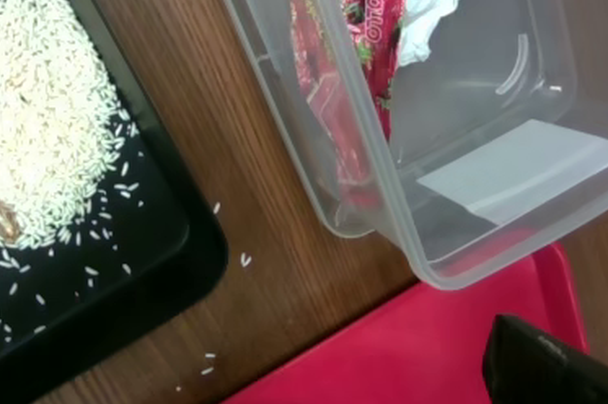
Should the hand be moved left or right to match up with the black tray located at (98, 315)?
left
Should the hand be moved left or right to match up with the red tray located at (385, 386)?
right
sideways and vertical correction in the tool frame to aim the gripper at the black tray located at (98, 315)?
7.0cm to the left and 12.3cm down
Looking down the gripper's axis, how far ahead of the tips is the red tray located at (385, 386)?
17.3cm
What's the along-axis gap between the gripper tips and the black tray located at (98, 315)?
13.9cm
